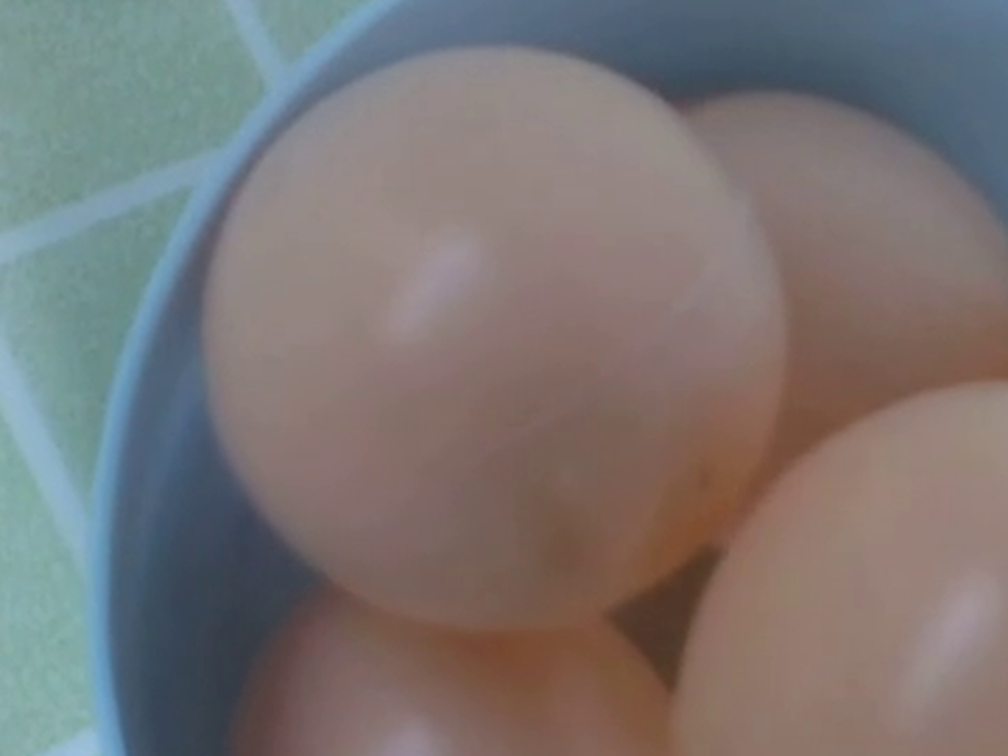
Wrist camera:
Could you tell me the width of the egg at pixel (495, 308)?
A: 4.1 cm
B: 6.7 cm
C: 2.5 cm
=> A
What is the true 3D distance from the bowl at pixel (880, 15) to the egg at pixel (495, 308)?
A: 6.4 cm
B: 23.5 cm
C: 44.9 cm
D: 12.3 cm
=> A
